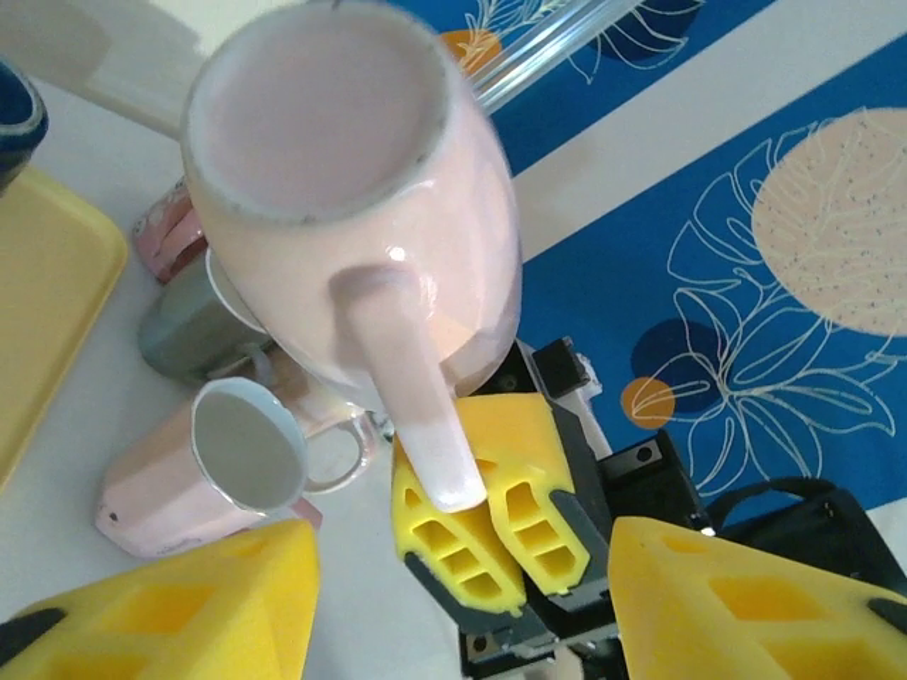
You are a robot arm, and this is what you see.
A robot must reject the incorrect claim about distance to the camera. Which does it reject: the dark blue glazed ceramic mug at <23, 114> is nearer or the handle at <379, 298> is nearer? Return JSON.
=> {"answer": "the dark blue glazed ceramic mug is nearer"}
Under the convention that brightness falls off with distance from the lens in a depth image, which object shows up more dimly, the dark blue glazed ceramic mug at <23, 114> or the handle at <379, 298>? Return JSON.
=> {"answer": "the dark blue glazed ceramic mug"}
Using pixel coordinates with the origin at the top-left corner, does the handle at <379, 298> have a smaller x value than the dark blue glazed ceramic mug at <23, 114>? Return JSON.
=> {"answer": "no"}
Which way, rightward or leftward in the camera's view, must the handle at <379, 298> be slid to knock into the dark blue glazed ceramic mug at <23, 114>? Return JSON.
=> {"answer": "leftward"}
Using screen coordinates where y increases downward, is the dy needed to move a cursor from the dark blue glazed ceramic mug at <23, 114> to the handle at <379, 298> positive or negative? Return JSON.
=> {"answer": "positive"}
